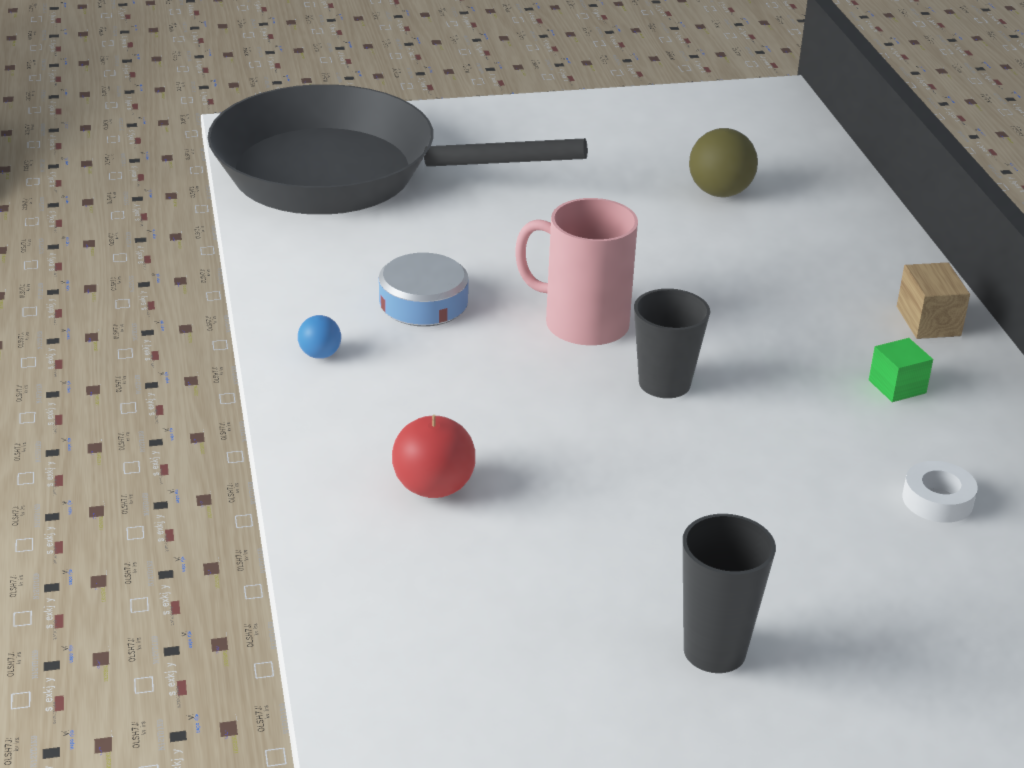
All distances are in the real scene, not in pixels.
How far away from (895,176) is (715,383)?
0.44 meters

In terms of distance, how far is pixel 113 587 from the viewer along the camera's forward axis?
2.65m

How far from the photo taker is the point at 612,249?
1.57m

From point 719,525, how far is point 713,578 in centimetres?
6.0

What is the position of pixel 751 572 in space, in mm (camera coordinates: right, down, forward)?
(166, 131, 1210)

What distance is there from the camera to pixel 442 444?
1.40 m

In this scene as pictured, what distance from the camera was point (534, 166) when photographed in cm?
190.8

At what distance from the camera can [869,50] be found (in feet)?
6.37

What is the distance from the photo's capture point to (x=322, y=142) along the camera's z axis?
193.1cm

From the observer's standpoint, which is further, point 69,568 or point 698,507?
point 69,568

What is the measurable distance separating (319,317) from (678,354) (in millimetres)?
325

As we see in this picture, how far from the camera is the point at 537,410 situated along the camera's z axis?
1.54 metres

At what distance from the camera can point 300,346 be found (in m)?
1.58

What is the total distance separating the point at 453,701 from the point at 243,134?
0.87 meters

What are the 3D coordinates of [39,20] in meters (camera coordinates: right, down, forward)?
(-1.178, -0.906, 4.349)

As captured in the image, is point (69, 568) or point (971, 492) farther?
point (69, 568)

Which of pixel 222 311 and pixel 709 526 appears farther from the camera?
pixel 222 311
